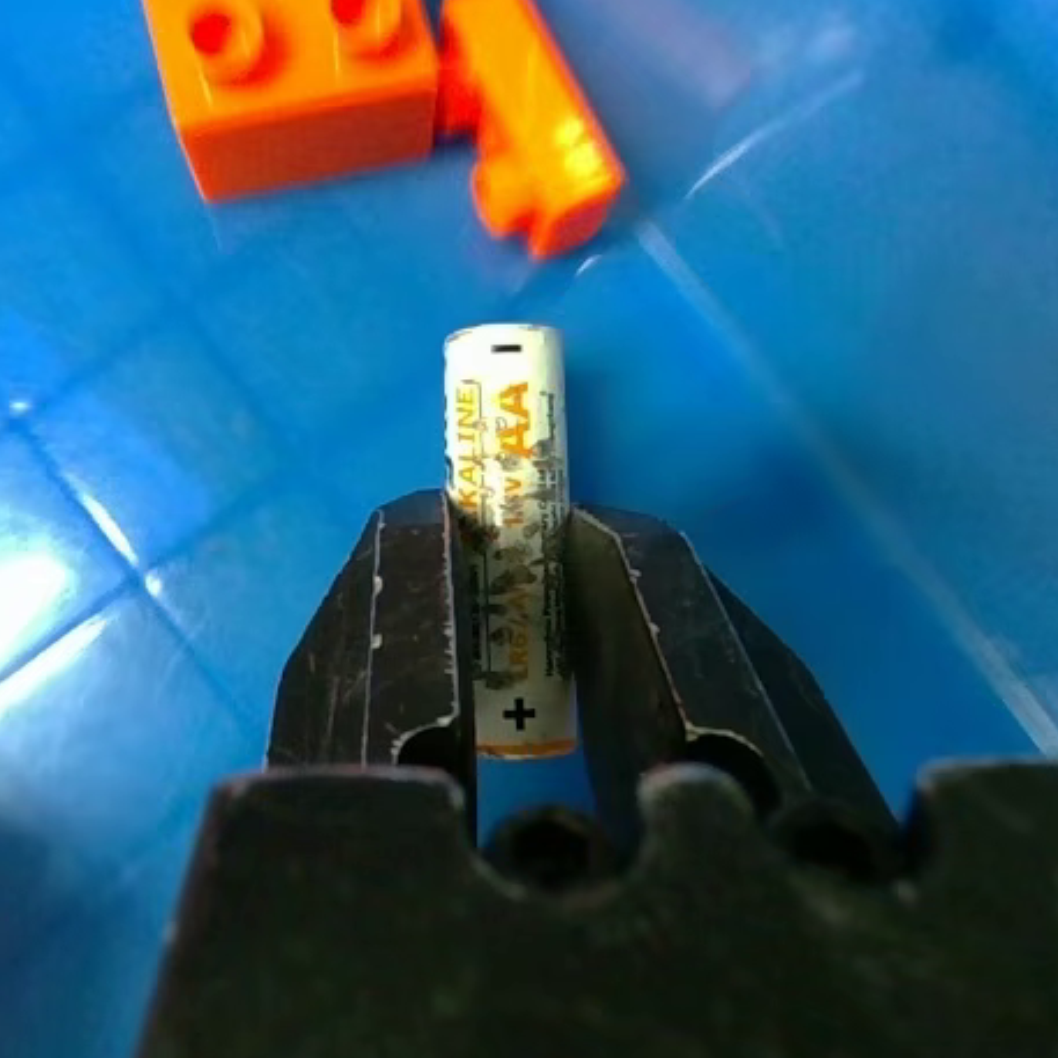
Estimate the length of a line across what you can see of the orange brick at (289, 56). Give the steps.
True size: about 3.2 cm
Opposite edges: (162, 82), (426, 30)
Size in the image = sqrt((426 - 162)^2 + (82 - 30)^2) = 269 px
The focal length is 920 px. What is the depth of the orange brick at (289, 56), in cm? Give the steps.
Depth = focal length * true size / size in the image = 920 * 3.2 / 269 = 10.9 cm
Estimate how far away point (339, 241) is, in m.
0.123
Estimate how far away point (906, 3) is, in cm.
13.4
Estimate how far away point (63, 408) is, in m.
0.119
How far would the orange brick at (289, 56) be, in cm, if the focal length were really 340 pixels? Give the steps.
Depth = focal length * true size / size in the image = 340 * 3.2 / 269 = 4.0 cm
